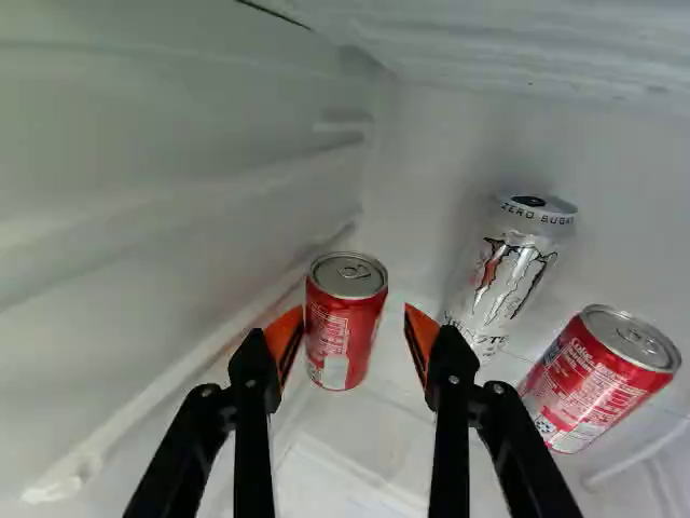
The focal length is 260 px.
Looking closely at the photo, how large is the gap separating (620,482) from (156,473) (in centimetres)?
45.1

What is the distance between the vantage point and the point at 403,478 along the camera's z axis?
301mm

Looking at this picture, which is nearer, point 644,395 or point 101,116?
point 101,116

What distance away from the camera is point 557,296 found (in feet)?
0.79

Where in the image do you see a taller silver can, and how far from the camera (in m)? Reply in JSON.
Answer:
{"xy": [507, 276], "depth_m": 0.183}

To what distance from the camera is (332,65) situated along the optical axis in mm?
160

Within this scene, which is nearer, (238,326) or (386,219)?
(238,326)

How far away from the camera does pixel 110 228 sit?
8.3 centimetres

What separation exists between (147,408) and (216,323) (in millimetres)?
46

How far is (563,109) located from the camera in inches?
7.31

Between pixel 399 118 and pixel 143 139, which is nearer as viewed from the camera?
pixel 143 139

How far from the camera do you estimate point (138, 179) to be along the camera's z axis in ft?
0.28

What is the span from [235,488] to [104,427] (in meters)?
0.07

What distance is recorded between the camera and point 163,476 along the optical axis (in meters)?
0.09

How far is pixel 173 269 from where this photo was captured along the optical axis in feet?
0.35

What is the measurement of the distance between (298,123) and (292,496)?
0.36m

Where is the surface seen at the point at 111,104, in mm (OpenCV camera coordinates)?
(-71, -48, 73)

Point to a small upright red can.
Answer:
[343, 337]

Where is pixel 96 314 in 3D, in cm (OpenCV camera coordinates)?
(-8.9, 1.5, 8.7)
